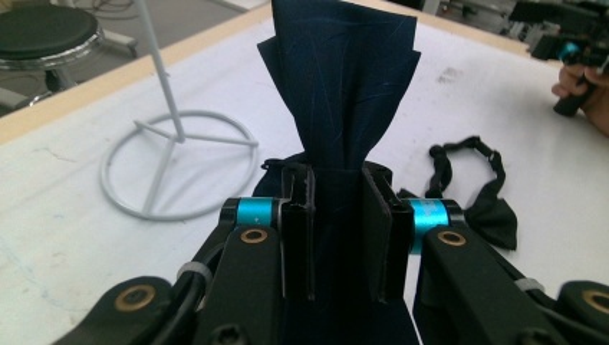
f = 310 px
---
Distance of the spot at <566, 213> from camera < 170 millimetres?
No
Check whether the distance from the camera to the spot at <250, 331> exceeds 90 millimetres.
No
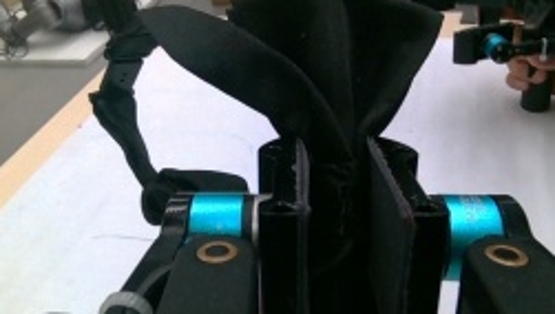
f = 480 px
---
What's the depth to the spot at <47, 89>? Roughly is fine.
Approximately 1977 millimetres
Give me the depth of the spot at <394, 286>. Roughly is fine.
Approximately 81 millimetres
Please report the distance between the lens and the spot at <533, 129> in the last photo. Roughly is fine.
Approximately 393 millimetres
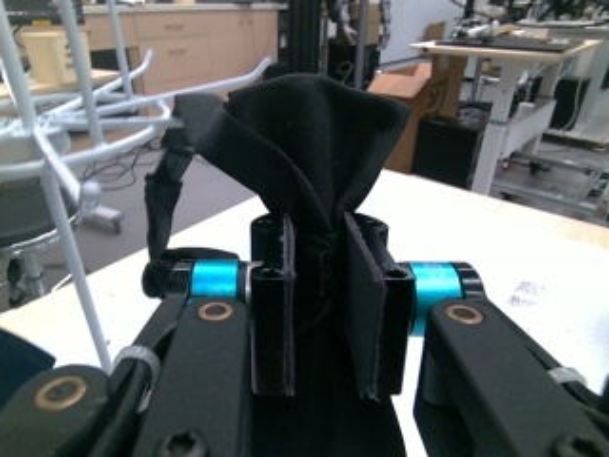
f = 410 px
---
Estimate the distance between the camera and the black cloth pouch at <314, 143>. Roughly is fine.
Approximately 105 millimetres
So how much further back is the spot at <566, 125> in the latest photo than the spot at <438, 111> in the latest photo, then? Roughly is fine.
Approximately 616 millimetres
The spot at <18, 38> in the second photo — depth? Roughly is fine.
Approximately 2270 millimetres
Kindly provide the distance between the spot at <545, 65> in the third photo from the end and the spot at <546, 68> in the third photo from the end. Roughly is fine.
Approximately 7 millimetres
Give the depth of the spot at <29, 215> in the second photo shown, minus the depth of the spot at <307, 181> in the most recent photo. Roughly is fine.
305 millimetres
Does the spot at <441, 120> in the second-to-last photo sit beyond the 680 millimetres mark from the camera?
No
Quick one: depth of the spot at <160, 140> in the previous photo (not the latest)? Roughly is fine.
Approximately 462 millimetres
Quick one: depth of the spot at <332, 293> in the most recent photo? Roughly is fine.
Approximately 97 millimetres
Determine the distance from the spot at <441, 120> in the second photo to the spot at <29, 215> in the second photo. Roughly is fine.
Approximately 362 millimetres
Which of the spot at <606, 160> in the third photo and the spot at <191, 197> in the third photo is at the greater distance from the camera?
The spot at <606, 160> in the third photo
